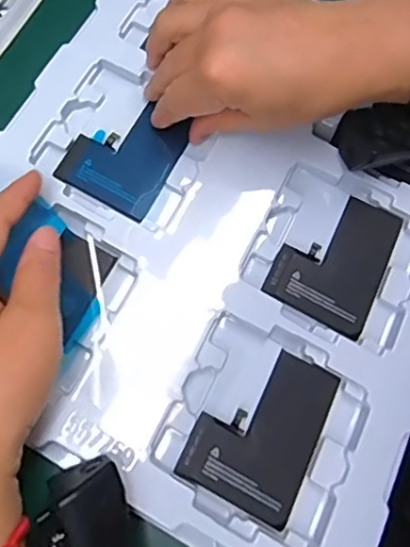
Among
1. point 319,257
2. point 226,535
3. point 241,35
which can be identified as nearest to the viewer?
point 241,35

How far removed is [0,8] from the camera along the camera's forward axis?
374 mm

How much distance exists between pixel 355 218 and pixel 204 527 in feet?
0.59

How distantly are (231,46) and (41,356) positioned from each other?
0.532 feet

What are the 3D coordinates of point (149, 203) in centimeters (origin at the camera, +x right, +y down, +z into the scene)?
(-3.3, -4.4, 34.3)

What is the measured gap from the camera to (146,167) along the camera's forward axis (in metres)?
0.35

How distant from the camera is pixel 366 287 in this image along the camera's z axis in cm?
34.3

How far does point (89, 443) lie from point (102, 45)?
0.23m

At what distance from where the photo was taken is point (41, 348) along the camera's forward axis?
258 mm

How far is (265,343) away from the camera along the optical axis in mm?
339

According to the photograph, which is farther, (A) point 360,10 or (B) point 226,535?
(B) point 226,535

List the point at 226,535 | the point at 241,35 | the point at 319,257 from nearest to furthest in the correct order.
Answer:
the point at 241,35 < the point at 226,535 < the point at 319,257

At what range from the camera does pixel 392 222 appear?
350mm

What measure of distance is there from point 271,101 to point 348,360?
0.14 metres

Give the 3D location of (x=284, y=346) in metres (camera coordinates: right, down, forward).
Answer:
(0.044, 0.036, 0.338)

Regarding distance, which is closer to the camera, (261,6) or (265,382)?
(261,6)

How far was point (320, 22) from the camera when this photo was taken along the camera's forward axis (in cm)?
27.1

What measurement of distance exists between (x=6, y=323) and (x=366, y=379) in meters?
0.19

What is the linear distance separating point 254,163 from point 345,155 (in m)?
0.06

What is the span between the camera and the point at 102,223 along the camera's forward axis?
1.092 ft

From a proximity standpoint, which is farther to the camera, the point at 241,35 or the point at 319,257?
the point at 319,257

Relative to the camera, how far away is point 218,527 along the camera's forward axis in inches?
12.37

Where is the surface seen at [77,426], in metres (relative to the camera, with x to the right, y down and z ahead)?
(-0.063, 0.071, 0.317)
